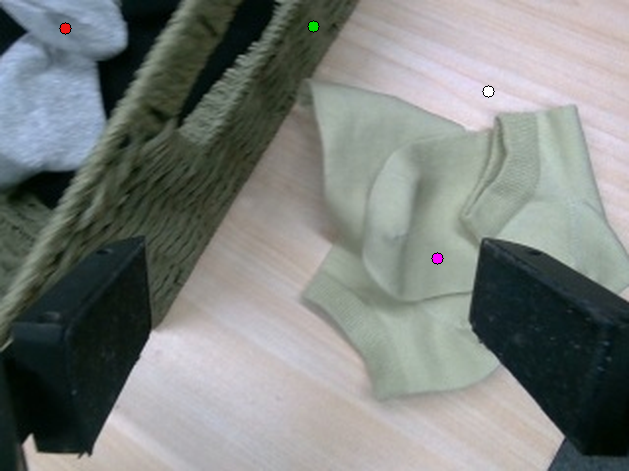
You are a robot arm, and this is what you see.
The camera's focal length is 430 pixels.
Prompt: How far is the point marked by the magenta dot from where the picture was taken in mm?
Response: 224 millimetres

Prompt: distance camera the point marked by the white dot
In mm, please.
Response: 234 millimetres

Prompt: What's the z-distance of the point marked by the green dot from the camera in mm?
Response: 205 millimetres

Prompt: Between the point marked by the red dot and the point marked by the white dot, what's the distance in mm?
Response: 233 millimetres

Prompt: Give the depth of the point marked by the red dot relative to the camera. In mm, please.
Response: 224 millimetres

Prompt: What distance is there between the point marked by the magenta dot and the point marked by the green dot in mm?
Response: 130 millimetres

